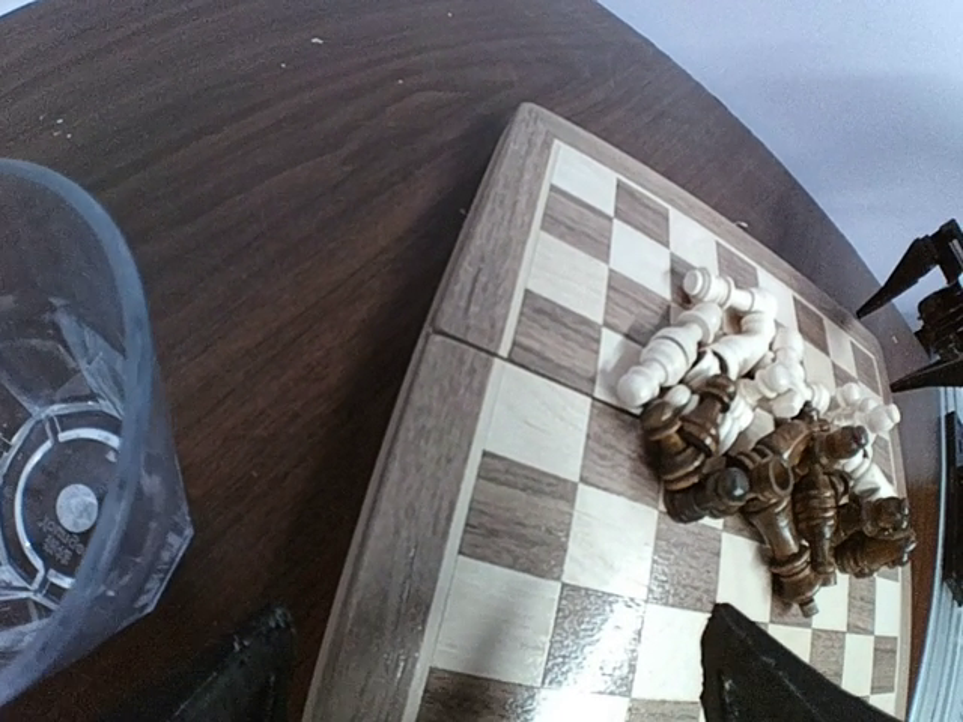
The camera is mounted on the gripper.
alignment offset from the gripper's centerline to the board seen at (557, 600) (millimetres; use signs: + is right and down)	15, 21
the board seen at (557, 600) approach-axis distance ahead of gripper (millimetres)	28
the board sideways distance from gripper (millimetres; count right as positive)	15
